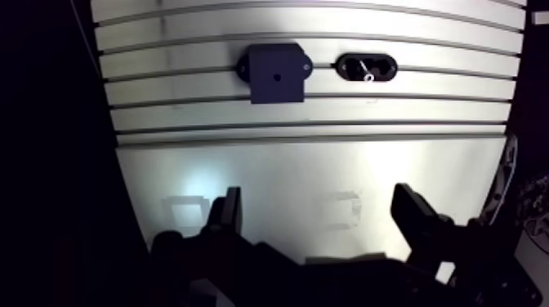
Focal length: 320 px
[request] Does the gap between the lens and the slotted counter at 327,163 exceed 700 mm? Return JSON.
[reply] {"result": false}
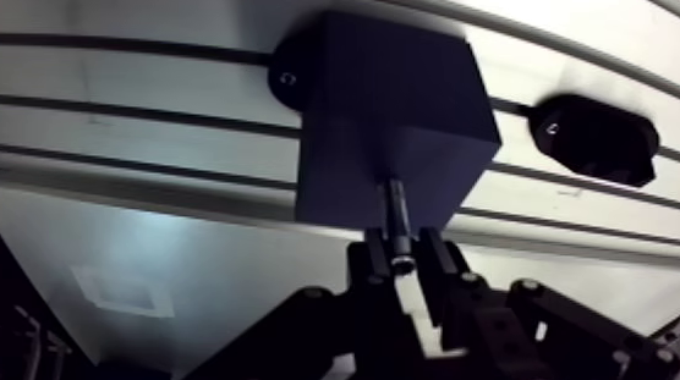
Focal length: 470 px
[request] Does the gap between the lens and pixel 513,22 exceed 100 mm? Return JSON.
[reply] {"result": true}
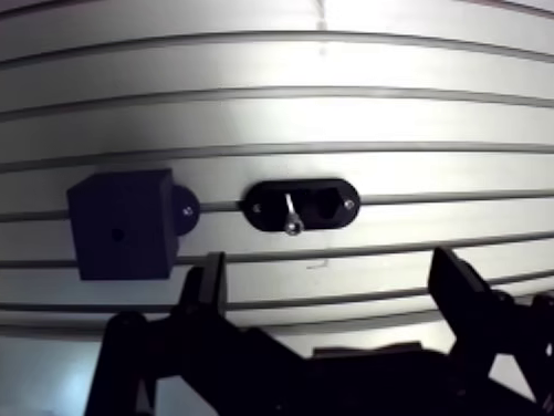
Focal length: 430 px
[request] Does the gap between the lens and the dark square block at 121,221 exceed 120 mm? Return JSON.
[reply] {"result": true}
